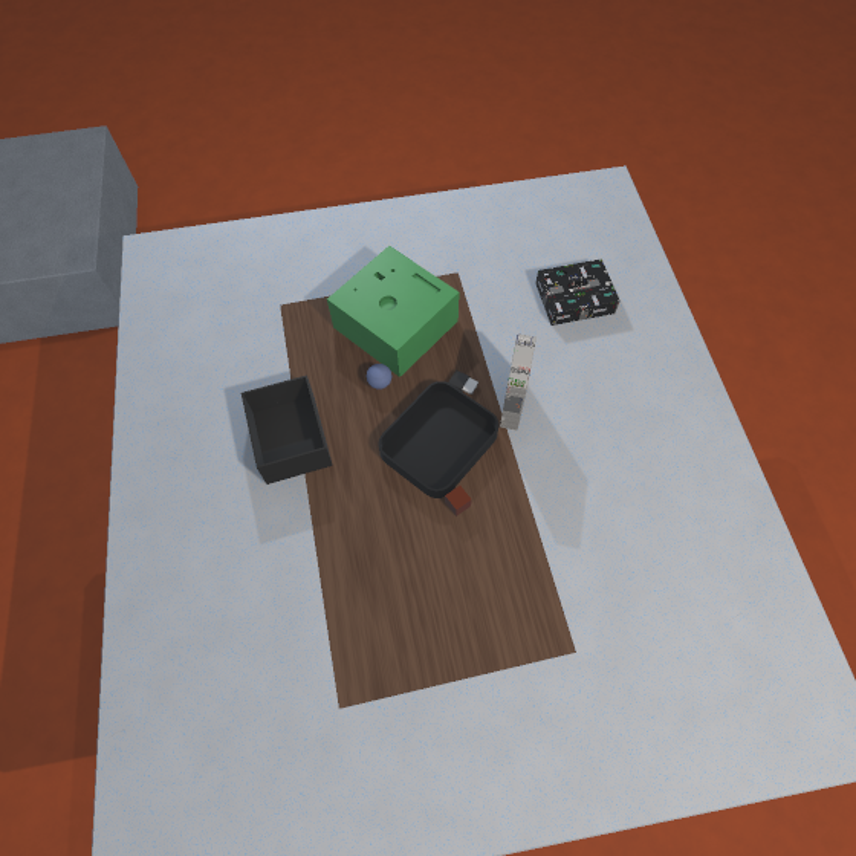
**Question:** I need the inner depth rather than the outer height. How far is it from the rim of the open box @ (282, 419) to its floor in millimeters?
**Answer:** 58

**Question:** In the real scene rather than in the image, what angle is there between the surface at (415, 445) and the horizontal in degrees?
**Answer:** 0

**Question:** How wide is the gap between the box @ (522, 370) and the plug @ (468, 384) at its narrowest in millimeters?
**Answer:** 46

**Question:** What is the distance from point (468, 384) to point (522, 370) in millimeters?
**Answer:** 142

